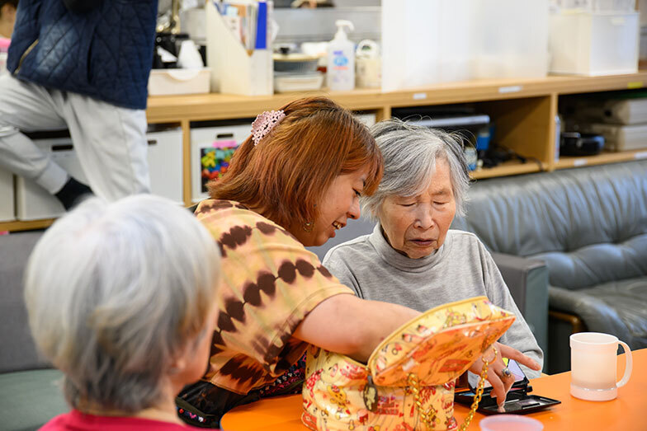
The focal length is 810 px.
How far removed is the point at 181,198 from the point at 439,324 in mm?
1985

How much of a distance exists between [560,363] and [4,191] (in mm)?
2078

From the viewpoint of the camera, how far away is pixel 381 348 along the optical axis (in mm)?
1125

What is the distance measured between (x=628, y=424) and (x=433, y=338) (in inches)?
18.7

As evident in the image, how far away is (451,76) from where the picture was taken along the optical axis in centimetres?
378

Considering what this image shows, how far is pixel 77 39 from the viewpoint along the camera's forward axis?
2498mm

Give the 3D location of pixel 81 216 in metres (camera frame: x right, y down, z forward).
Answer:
(-0.24, 0.00, 0.81)

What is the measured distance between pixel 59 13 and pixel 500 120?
7.61 feet

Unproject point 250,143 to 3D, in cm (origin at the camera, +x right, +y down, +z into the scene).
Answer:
(-14, -13, 151)

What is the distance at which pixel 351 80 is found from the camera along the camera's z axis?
3.34 meters

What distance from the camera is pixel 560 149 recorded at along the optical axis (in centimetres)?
408

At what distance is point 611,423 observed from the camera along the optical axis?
1350 mm

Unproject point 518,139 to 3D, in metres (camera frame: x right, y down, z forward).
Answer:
(0.96, -0.37, 3.98)

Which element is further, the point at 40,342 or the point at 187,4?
the point at 187,4

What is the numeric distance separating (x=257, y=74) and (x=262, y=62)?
5 centimetres

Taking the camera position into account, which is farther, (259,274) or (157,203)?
(259,274)

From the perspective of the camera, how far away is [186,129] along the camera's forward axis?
2902 mm

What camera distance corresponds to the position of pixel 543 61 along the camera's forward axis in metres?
3.89

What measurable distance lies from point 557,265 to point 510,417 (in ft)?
7.99

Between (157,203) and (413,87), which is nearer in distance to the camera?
(157,203)

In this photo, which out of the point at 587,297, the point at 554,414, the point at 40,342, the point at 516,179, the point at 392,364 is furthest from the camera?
the point at 516,179

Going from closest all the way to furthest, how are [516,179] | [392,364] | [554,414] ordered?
[392,364] < [554,414] < [516,179]

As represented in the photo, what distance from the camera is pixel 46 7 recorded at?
2553 mm
